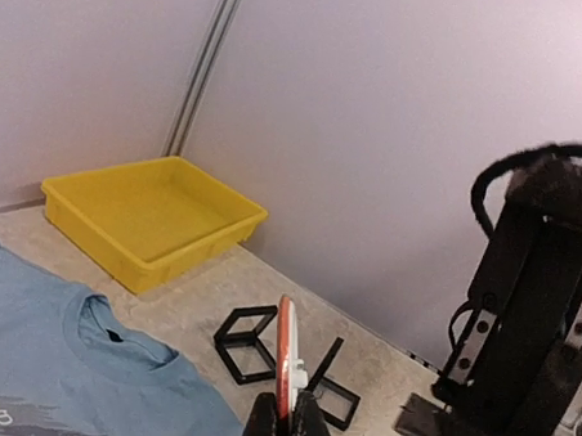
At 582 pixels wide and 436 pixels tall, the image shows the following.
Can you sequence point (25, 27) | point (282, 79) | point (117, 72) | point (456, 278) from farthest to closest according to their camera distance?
1. point (282, 79)
2. point (456, 278)
3. point (117, 72)
4. point (25, 27)

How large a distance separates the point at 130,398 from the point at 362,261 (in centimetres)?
51.8

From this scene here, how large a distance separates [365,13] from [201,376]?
0.65m

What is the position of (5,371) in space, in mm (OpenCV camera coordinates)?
(-294, 165, 392)

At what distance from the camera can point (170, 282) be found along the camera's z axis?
2.187 feet

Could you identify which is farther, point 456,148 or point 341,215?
point 341,215

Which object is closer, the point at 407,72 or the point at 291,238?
the point at 407,72

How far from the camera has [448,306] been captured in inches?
31.20

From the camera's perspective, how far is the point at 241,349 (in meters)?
0.60

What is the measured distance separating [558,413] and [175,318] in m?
0.53

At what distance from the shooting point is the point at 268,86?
864 millimetres

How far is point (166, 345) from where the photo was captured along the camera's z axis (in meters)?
0.53

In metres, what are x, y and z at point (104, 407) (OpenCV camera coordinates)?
(-0.190, 0.199, 0.419)

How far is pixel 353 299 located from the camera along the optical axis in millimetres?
871

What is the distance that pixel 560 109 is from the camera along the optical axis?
2.113 feet

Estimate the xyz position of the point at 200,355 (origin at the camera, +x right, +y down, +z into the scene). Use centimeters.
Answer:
(-11.5, 17.8, 56.1)

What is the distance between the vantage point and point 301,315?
0.74 m

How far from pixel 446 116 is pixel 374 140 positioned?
0.450 feet

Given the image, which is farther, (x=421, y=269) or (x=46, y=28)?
(x=421, y=269)

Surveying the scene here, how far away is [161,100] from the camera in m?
0.86

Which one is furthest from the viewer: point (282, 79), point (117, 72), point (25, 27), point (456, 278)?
point (282, 79)

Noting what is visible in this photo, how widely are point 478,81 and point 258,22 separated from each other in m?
0.44

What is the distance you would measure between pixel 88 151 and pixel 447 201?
0.64 m
